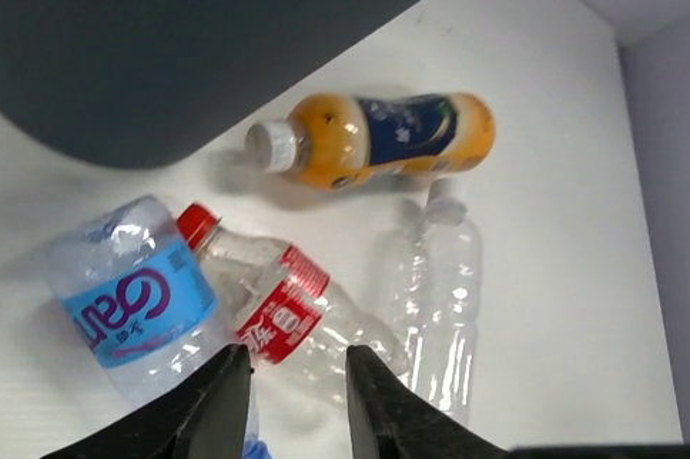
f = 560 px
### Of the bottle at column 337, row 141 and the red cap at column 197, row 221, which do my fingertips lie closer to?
red cap

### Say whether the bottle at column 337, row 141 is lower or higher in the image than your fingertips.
higher

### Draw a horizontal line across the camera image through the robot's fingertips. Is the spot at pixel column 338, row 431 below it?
yes

